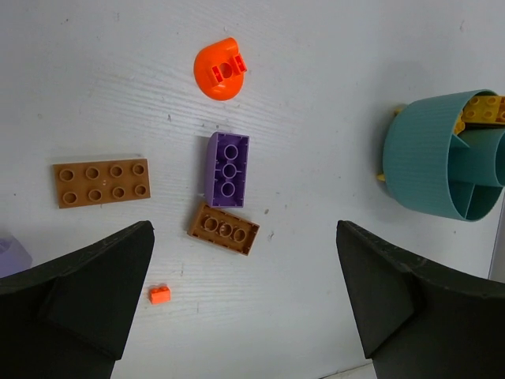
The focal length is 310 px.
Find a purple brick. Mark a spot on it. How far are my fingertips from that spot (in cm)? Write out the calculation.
Where the fingertips would meet: at (242, 227), depth: about 14.9 cm
Purple brick: at (226, 149), depth: about 27.0 cm
Ahead = object depth - fingertip depth = 27.0 - 14.9 = 12.1 cm
Right of the fingertips: about -1.9 cm
Down from the fingertips: about -5.5 cm
Total distance = sqrt(ahead^2 + right^2 + down^2) = sqrt(12.1^2 + (-1.9)^2 + (-5.5)^2) = 13.4 cm
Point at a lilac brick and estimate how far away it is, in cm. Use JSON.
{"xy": [14, 258], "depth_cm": 18.9}
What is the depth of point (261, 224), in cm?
31.5
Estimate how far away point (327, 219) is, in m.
0.362
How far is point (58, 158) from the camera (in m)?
0.218
